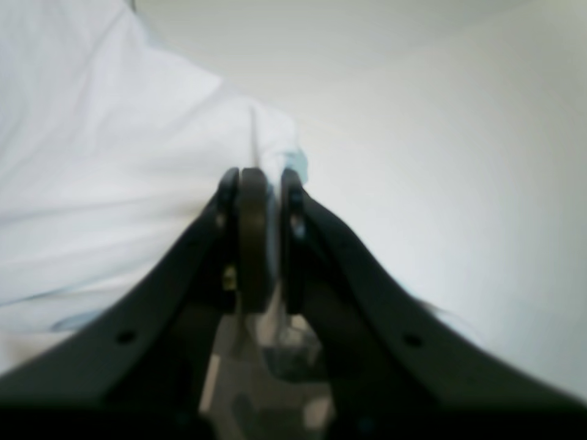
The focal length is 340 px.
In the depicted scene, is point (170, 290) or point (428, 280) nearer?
point (170, 290)

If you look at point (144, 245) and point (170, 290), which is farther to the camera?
point (144, 245)

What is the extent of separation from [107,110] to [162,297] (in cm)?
10.2

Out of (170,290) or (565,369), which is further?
(565,369)

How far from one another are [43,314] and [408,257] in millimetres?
143

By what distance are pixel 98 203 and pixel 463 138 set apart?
0.142 meters

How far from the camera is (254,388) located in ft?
0.372

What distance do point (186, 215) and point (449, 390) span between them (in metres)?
0.102

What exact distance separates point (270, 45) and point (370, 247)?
0.093m

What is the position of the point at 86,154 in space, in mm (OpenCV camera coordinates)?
(-84, -27, 130)

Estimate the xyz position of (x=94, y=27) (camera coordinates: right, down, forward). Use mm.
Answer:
(-87, -84, 139)

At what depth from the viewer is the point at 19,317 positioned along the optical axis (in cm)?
12.5

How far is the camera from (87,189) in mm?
128

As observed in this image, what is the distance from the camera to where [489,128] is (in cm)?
12.9

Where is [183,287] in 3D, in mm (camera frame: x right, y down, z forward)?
(-23, 14, 68)

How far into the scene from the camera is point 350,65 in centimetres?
13.6

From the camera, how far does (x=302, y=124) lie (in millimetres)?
136

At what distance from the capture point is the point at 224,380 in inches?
4.50

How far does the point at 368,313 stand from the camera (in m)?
0.063

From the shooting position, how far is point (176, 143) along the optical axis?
0.128 meters

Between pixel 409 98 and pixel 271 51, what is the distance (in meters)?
0.059
